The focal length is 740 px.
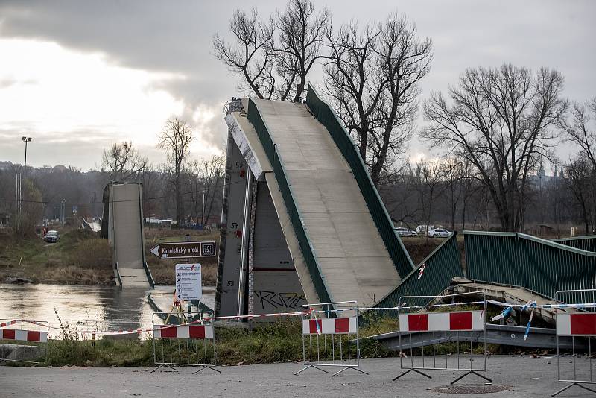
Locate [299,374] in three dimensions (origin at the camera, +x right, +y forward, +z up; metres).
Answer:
(0.02, 12.27, -2.91)

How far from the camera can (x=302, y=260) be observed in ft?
70.2

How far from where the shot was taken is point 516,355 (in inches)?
524

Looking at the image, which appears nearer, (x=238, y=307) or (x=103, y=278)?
(x=238, y=307)

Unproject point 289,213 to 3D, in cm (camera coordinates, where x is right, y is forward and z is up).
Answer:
(-27, 2302, -45)

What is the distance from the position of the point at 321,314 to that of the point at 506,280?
5.32m

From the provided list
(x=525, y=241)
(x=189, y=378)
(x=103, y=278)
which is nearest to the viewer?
(x=189, y=378)

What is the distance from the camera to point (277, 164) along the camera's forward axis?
81.3 ft

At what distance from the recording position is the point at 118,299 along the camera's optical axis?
42.7 metres

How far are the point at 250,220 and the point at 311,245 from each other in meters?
9.03

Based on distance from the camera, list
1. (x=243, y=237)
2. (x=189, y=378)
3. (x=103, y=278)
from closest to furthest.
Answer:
(x=189, y=378) < (x=243, y=237) < (x=103, y=278)

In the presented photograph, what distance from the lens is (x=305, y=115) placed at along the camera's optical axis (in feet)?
100

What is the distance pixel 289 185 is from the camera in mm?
23469

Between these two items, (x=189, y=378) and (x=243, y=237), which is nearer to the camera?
(x=189, y=378)

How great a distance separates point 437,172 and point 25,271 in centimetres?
4029

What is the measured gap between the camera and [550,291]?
14.2 meters

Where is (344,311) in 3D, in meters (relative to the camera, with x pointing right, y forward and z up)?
(1.16, 18.50, -2.82)

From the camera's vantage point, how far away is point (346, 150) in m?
26.3

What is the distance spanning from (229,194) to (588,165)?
58454 mm

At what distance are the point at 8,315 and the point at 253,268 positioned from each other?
11.2m

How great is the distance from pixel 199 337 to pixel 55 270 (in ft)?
151

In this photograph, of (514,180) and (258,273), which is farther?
(514,180)

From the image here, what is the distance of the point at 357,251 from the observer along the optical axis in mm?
21672
